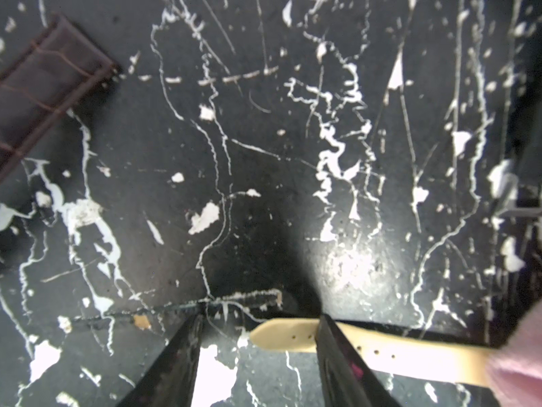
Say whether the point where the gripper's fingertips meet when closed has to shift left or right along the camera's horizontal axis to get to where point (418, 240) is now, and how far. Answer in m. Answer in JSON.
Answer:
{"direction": "right", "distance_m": 0.060}

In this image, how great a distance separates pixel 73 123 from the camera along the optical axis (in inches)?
3.08

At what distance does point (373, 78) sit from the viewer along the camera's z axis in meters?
0.078

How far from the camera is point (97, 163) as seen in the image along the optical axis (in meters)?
0.081

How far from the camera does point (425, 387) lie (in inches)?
4.05

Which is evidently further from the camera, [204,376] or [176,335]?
[204,376]

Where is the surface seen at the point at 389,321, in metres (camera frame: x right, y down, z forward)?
(0.048, 0.045, 0.095)

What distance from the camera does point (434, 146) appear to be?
8.4cm

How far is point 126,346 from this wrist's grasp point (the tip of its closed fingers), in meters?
0.059

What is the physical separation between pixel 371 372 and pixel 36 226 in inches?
5.03

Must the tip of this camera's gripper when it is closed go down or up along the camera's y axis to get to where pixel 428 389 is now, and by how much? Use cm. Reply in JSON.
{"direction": "down", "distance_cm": 2.6}

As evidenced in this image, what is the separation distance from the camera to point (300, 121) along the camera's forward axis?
0.080 meters

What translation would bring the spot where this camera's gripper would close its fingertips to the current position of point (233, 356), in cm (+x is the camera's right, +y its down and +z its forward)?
(-1.2, 1.2, 0.2)

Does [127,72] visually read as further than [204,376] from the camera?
No

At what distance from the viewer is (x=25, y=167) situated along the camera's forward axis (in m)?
0.081

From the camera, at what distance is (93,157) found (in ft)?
0.264

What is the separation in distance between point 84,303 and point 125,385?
0.134ft

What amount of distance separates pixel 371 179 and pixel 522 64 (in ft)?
0.193

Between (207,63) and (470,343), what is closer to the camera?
(207,63)

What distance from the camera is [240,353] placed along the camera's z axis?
98 millimetres

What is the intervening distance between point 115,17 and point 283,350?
5.11 inches

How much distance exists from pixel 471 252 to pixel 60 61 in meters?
0.159

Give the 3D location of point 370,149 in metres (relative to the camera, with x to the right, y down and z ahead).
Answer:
(0.036, -0.018, 0.084)

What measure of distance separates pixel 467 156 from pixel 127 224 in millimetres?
128

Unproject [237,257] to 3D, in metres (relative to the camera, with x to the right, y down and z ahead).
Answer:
(-0.013, 0.020, 0.088)
